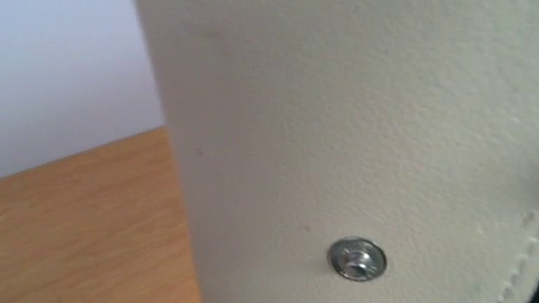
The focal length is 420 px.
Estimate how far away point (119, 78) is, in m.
0.591
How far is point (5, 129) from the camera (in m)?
0.539
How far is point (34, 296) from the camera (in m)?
0.469
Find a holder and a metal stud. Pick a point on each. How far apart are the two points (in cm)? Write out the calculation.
Holder: pixel (341, 110), depth ≈ 6.7 cm
Metal stud: pixel (357, 260), depth ≈ 7.6 cm
Difference in the image plane ≈ 2.6 cm
Depth difference = 7.6 − 6.7 = 0.9 cm
Total distance = √(difference in the image plane² + depth difference²) = √(2.6² + 0.9²) = 2.8 cm
